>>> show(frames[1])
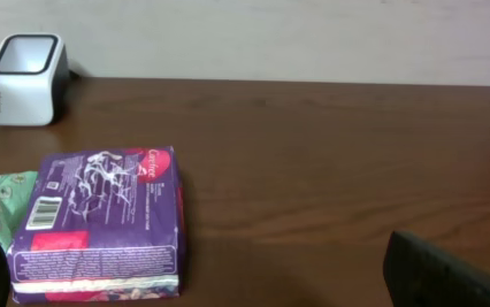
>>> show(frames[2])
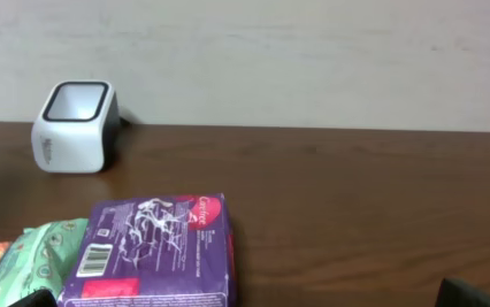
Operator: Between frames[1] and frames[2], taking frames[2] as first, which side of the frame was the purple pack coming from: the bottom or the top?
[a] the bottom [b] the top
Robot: [a]
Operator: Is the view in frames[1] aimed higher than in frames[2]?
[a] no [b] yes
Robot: [a]
